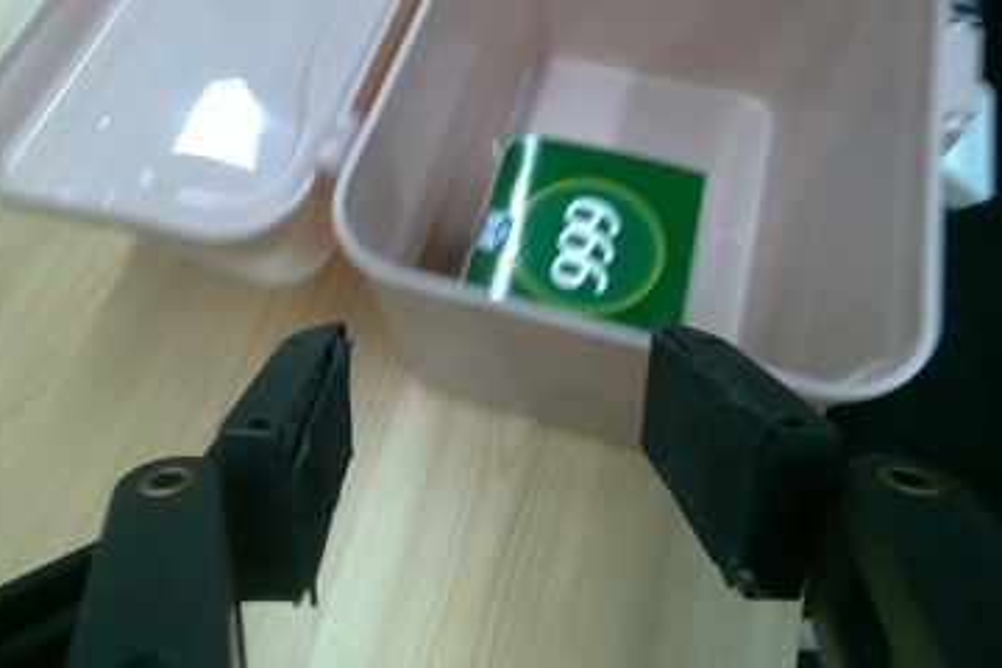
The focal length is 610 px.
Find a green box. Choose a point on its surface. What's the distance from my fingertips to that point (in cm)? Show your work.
Where the fingertips would meet: at (488, 374), depth: about 11.4 cm
Green box: at (591, 221), depth: about 21.5 cm
Forward = object depth - fingertip depth = 21.5 - 11.4 = 10.1 cm
Right of the fingertips: about 4.5 cm
Down from the fingertips: about -4.8 cm
Distance = sqrt(forward^2 + right^2 + down^2) = sqrt(10.1^2 + 4.5^2 + (-4.8)^2) = 12.1 cm
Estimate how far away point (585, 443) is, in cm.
27.0
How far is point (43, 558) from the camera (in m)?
0.272
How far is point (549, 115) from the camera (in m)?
0.330
